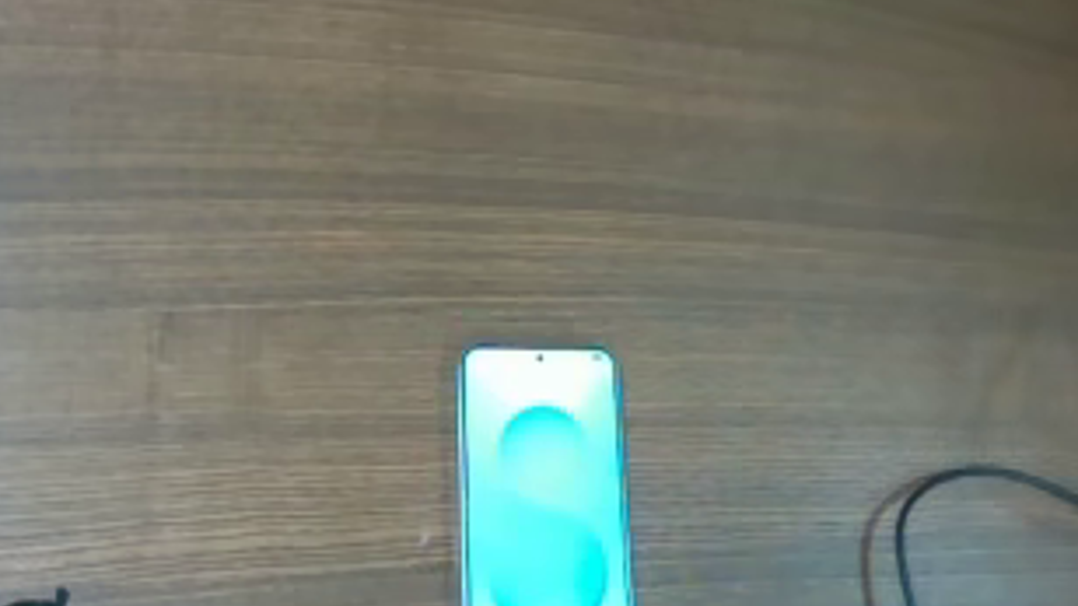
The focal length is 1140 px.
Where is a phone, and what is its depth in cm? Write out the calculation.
Location: (547, 604)
Edge pixels: (464, 528), (629, 523)
Size in the image = sqrt((629 - 464)^2 + (528 - 523)^2) = 165 px
Real size: about 7.0 cm
Distance from the camera = focal length * real size / size in the image = 1140 * 7.0 / 165 = 48.4 cm
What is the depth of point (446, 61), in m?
0.523
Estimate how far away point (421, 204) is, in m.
0.499
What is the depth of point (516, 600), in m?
0.458
